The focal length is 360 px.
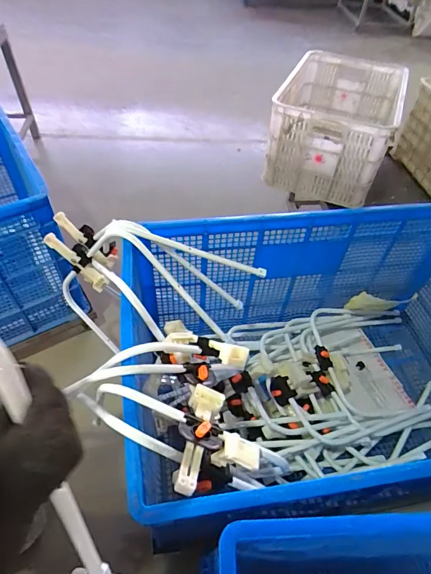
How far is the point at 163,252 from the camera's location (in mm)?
1028

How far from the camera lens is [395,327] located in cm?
145.4

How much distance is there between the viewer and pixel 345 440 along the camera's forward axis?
40.21 inches

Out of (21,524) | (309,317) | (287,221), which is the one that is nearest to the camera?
(21,524)

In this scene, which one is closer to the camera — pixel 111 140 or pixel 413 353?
pixel 413 353

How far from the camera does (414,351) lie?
1385mm

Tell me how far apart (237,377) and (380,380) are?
0.582 m

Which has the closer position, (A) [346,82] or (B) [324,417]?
(B) [324,417]

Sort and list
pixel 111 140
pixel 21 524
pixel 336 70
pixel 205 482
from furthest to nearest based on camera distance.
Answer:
pixel 111 140
pixel 336 70
pixel 205 482
pixel 21 524

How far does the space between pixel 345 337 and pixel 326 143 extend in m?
0.721

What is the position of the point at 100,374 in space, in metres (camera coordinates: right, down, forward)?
(-0.214, 0.164, 0.677)

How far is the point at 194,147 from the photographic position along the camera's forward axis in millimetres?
2572

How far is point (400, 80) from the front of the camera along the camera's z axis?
5.072ft

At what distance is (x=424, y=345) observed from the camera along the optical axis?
1.364m

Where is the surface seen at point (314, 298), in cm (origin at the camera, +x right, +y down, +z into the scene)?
(37.0, 4.2, 135.8)

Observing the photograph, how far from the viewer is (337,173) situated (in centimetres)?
137.1

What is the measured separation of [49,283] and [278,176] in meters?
0.996

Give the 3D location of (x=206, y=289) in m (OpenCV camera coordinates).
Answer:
(-0.028, 0.009, 1.193)

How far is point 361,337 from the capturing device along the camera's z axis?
1404 mm

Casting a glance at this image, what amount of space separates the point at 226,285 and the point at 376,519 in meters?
0.777

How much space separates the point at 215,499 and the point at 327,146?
3.905ft

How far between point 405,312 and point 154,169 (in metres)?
1.970

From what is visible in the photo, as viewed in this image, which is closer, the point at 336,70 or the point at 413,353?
the point at 413,353
